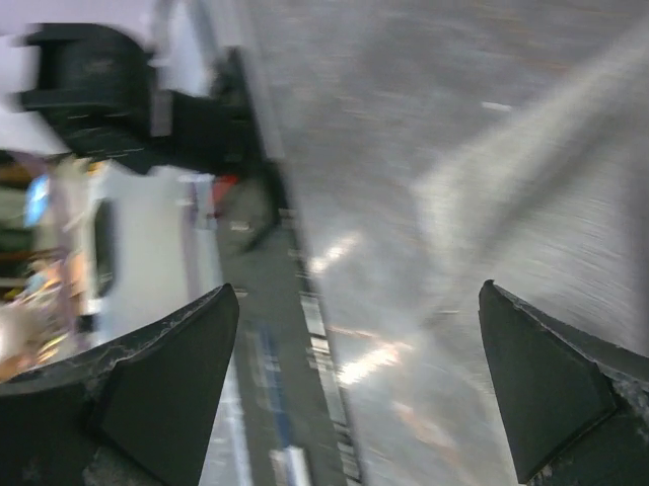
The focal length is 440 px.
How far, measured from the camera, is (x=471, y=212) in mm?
211

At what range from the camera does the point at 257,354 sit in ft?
1.13

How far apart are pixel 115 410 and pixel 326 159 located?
0.25 m

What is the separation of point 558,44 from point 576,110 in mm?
34

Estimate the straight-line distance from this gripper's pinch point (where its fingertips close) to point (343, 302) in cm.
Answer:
13.1

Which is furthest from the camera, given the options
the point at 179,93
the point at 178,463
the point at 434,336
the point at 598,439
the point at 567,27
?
the point at 179,93

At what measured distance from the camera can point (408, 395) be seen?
0.23 metres

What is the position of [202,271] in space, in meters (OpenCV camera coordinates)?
(-0.118, 0.028, 0.439)

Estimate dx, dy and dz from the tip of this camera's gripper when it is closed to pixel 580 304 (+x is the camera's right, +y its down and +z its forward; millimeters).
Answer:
(91, 7, 17)

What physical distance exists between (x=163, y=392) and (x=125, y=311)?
0.58 meters

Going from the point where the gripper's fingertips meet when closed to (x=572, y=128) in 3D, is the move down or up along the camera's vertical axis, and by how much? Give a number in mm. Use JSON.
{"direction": "up", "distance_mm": 66}

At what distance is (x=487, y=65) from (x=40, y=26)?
11.15 inches

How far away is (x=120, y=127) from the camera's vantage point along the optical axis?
0.30m

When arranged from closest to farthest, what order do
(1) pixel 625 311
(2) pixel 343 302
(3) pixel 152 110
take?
(1) pixel 625 311 → (2) pixel 343 302 → (3) pixel 152 110

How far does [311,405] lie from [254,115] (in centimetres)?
25.2

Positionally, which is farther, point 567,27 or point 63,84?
point 63,84

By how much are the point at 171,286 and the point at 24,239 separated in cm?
501.8

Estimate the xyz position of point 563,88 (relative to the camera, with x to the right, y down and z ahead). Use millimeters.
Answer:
(104, -67, 181)

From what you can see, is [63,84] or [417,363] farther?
[63,84]

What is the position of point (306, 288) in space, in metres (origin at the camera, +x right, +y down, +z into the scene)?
(-0.012, 0.032, 0.309)

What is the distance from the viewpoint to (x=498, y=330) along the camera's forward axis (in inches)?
4.87

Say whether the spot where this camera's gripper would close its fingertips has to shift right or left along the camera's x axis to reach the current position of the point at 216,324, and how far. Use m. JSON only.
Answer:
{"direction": "left", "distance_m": 0.042}

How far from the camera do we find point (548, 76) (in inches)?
7.39

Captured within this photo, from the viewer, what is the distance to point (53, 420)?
64 millimetres

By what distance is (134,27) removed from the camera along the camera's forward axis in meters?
0.61

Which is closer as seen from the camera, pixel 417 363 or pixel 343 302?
pixel 417 363

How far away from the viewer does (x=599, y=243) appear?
0.535 feet
